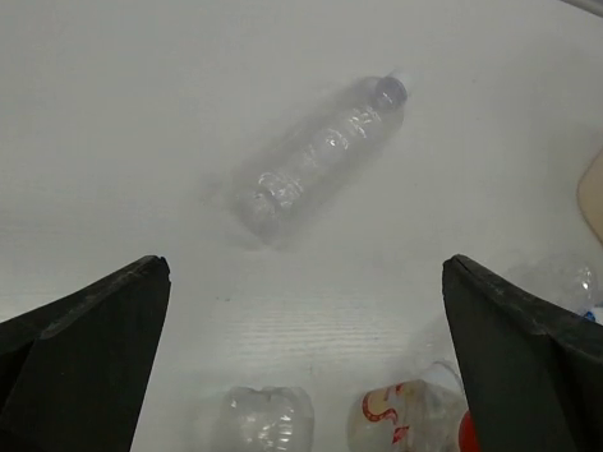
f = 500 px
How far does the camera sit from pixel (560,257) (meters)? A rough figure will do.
0.51 m.
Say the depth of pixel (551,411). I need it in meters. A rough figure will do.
That's 0.08 m.
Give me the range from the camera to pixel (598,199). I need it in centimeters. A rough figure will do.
Depth: 54 cm.
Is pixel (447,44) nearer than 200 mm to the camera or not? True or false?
False
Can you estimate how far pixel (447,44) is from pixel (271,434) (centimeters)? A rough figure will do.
Best guess: 45 cm.
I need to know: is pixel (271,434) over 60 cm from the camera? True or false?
False
